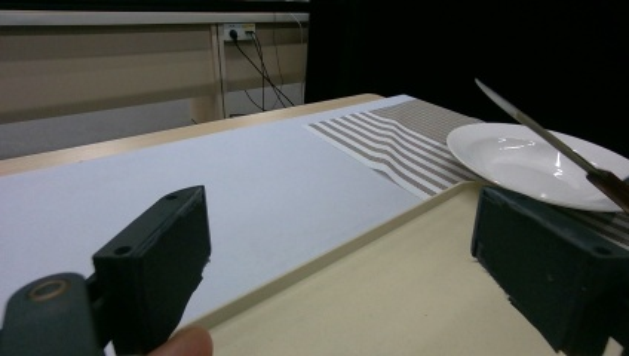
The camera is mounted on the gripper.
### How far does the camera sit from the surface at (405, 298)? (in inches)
9.5

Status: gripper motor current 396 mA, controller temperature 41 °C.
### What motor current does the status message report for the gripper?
The gripper motor current is 396 mA.

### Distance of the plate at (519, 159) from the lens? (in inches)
17.0

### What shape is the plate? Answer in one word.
Round

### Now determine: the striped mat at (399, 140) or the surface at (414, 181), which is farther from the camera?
striped mat at (399, 140)

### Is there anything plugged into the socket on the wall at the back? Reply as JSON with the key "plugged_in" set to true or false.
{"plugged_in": true}

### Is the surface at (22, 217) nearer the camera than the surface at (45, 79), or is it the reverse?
surface at (22, 217)

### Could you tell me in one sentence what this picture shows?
A gripper's dark jaws are held over a cream-coloured surface on a table, with a white plate, a knife and a striped cloth at the right.

